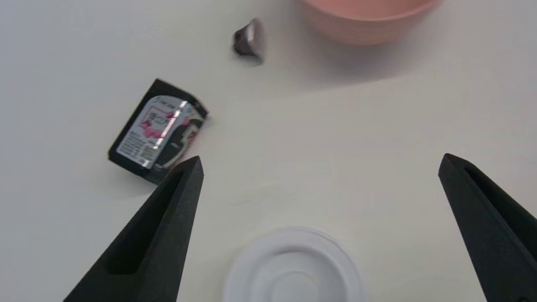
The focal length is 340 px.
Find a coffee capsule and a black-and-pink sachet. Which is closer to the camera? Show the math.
Coffee capsule: at (249, 37), depth ≈ 31.0 cm
Black-and-pink sachet: at (158, 129), depth ≈ 27.3 cm
Depths: 27.3 < 31.0
Closer: black-and-pink sachet
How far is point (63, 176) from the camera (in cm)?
31.4
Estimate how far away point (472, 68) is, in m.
0.313
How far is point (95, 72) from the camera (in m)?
0.340
